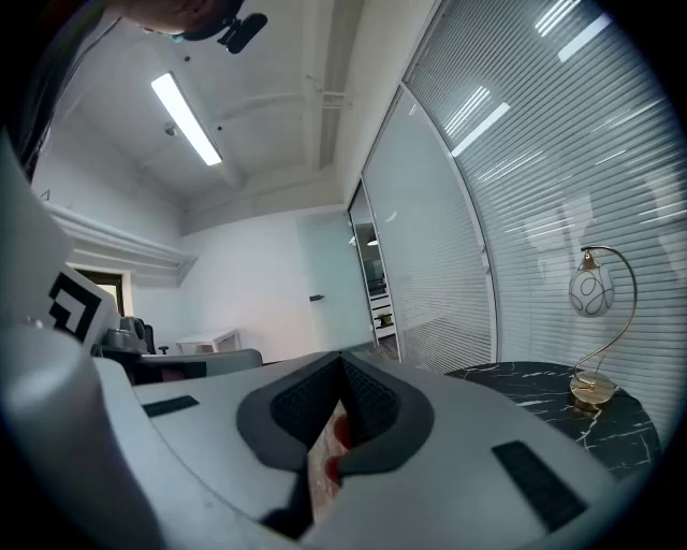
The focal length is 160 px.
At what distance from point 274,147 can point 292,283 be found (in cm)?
220.3

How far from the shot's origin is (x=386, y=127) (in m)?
1.010

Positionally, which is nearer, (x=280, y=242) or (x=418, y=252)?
(x=418, y=252)

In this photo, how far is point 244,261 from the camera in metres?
2.323

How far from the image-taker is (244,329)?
2.251 meters

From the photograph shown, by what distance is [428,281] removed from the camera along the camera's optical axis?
3.394ft

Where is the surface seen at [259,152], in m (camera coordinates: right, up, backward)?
(-1.376, 1.941, -2.072)

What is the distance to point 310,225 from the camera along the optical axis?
253.1 centimetres

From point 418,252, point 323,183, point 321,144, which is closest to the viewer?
point 418,252

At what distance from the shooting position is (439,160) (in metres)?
0.697

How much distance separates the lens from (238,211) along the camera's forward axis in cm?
237.8

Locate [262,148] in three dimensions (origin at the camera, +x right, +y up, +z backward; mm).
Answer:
(-1306, 1966, -2037)

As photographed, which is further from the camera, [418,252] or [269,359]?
[269,359]

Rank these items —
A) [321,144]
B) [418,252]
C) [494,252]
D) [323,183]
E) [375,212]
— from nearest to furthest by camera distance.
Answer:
[494,252], [418,252], [375,212], [321,144], [323,183]

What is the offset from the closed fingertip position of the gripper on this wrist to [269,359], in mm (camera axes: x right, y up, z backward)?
(-1189, -1331, -2172)

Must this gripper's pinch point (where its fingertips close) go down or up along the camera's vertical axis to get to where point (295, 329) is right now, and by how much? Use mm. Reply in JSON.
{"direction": "down", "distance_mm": 818}

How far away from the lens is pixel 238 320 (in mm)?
2246

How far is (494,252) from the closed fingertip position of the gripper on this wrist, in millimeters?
800

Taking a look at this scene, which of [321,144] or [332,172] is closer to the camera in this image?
[321,144]

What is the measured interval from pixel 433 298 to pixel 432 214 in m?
0.548

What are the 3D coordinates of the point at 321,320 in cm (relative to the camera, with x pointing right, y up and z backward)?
(-35.8, -73.3, -240.8)

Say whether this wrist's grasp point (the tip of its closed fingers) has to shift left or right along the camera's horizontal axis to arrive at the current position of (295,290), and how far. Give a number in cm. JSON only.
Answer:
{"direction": "left", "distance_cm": 74.6}

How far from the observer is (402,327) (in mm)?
1531

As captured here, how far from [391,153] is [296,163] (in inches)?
87.18

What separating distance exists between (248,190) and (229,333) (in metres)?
2.382

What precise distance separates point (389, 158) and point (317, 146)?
158.1cm

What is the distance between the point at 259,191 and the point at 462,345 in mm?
3329
